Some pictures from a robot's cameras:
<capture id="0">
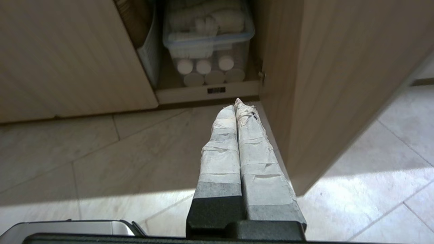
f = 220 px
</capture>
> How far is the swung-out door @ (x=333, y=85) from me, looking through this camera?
36.6 centimeters
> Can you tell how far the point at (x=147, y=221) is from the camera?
67.2 centimeters
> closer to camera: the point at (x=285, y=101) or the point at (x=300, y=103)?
the point at (x=300, y=103)
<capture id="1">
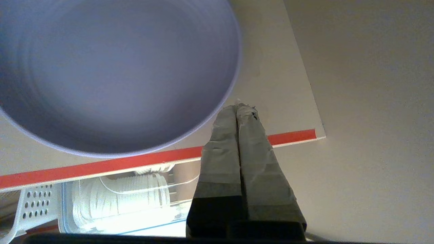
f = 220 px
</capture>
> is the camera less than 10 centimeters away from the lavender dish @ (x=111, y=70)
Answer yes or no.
no
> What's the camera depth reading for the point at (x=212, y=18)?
21.8 centimeters
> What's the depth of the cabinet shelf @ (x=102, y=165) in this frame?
17.5 centimeters
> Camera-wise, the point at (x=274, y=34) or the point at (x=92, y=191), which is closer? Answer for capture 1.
the point at (x=274, y=34)
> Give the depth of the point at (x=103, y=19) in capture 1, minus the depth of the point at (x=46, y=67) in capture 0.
-45.0 centimeters
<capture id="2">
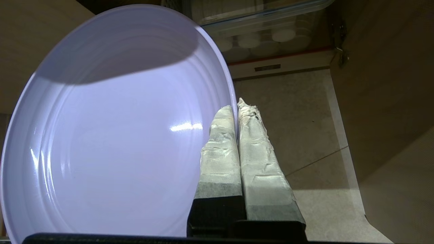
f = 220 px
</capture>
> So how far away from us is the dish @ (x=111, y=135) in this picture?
18.2 centimeters
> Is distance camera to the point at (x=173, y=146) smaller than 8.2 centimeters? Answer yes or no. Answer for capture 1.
no
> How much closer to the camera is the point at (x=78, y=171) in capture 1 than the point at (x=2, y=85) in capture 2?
37.3 centimeters
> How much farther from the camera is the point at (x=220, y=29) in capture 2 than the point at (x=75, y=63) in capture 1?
25.6 centimeters
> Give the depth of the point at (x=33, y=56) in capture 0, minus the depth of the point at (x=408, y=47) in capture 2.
35.8 centimeters
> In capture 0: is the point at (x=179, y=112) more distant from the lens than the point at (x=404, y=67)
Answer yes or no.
yes
